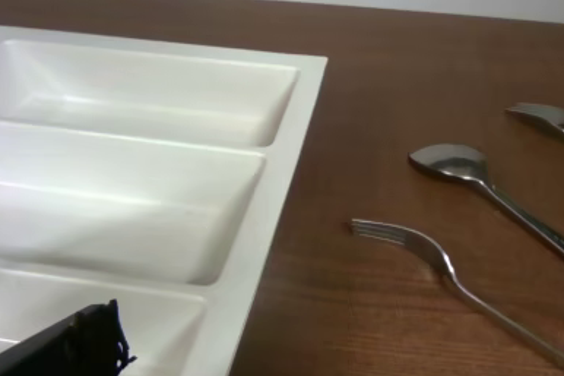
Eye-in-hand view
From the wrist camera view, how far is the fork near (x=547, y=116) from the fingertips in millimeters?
That's about 361 millimetres.
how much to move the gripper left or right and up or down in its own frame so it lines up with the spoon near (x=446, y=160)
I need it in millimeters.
The gripper should go 75 millimetres right and 79 millimetres down.
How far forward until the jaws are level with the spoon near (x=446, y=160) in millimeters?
252 millimetres along the approach axis.
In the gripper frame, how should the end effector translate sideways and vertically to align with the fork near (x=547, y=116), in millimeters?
In the end effector's frame, pointing the fingers straight at the fork near (x=547, y=116) calls for a shift of 172 millimetres right and 65 millimetres down.
